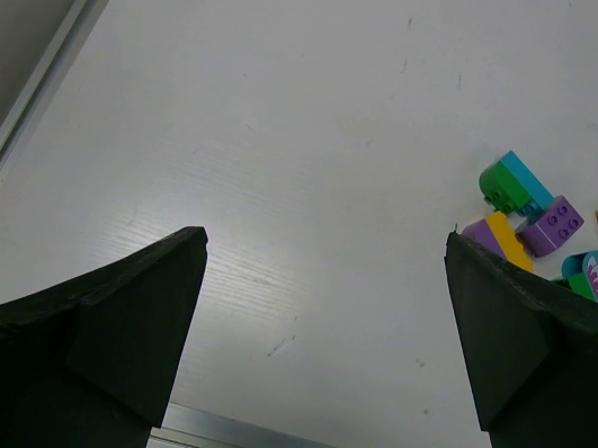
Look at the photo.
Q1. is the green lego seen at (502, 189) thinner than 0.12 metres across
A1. yep

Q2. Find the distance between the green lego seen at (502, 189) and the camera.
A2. approx. 42.3 centimetres

